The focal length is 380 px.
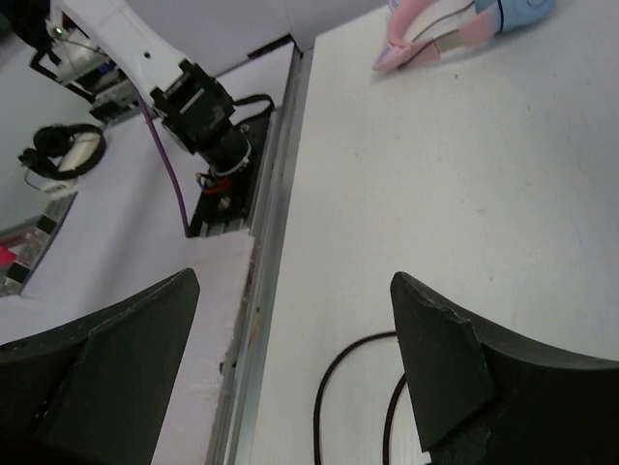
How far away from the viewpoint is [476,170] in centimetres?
35.5

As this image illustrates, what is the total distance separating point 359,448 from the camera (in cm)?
27.0

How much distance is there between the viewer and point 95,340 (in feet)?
0.26

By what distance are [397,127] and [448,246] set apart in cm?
17.8

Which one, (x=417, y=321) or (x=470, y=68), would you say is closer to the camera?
(x=417, y=321)

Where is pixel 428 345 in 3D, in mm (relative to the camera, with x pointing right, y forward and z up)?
(34, 106, -30)

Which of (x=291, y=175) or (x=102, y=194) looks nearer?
(x=291, y=175)

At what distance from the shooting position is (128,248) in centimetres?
57.6

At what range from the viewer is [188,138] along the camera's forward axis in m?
0.46

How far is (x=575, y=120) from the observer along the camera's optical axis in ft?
1.10

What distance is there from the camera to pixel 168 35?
71.9cm

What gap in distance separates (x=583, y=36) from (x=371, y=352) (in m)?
0.38

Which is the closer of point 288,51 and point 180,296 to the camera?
point 180,296

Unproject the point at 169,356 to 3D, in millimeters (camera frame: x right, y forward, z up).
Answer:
(-45, 120, -37)

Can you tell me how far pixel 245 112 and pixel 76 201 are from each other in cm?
42.4

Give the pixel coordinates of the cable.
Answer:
(322, 387)

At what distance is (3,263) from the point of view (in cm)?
71.5

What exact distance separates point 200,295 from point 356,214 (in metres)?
0.20
